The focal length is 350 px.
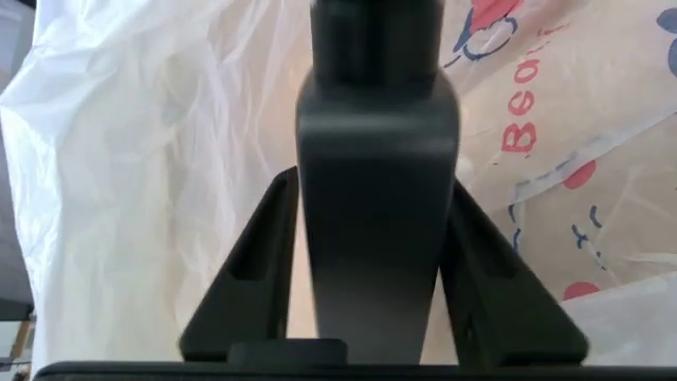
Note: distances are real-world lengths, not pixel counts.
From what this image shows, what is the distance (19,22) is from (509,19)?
0.39 meters

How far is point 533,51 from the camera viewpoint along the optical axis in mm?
156

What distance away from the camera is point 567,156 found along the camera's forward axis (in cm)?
13.7

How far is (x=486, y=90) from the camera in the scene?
173mm

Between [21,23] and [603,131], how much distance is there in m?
0.43

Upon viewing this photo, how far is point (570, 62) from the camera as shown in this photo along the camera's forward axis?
142 mm

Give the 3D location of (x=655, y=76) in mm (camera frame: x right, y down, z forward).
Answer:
(110, -39, 120)

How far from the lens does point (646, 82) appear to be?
0.399ft

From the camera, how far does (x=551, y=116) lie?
144mm

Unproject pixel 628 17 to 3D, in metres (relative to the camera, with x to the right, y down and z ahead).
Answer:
(0.109, -0.065, 0.131)

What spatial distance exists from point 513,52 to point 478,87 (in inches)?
0.84

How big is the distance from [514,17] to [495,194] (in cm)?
8.4

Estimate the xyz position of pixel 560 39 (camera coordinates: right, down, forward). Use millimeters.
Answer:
(95, -64, 148)

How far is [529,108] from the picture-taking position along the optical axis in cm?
15.2

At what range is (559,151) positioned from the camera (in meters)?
0.14

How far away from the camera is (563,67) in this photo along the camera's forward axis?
14.3cm

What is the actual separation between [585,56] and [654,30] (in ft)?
0.07
